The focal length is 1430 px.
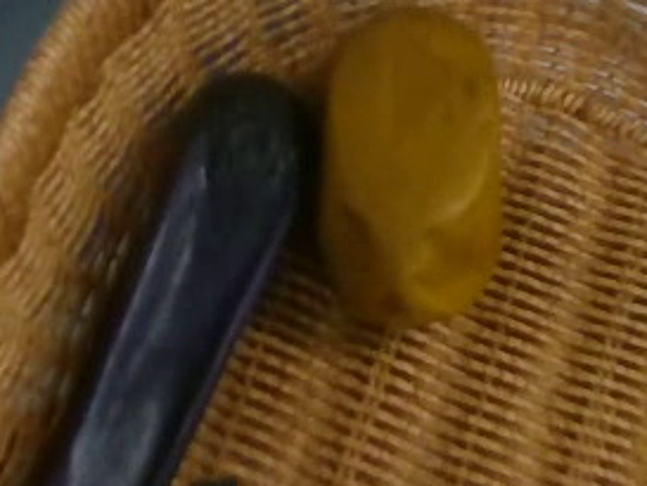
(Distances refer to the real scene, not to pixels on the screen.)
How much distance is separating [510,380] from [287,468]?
0.215ft

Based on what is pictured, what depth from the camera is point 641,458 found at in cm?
38.1

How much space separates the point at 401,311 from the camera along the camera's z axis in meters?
0.374

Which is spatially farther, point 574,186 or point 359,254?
point 574,186

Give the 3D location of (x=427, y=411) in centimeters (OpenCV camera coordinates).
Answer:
(2.8, 4.5, 38.3)

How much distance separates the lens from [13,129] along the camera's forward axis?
0.344 m

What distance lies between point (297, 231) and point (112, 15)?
75mm

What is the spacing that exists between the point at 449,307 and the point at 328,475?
5.4 centimetres

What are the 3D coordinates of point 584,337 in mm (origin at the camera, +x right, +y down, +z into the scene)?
(73, 26, 399)

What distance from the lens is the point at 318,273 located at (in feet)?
1.299

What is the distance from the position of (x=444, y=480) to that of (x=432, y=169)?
3.24 inches

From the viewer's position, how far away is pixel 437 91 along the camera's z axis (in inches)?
14.59

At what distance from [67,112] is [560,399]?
15.2cm

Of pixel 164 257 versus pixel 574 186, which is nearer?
pixel 164 257

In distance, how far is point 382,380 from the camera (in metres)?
0.385

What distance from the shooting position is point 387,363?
38.8 centimetres

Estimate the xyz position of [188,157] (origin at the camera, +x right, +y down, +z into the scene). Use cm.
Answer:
(-3.4, -2.2, 36.4)

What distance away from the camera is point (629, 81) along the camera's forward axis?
43.5cm

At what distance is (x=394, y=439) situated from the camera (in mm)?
378

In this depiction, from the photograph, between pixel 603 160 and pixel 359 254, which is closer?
pixel 359 254

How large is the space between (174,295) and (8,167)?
1.97 inches
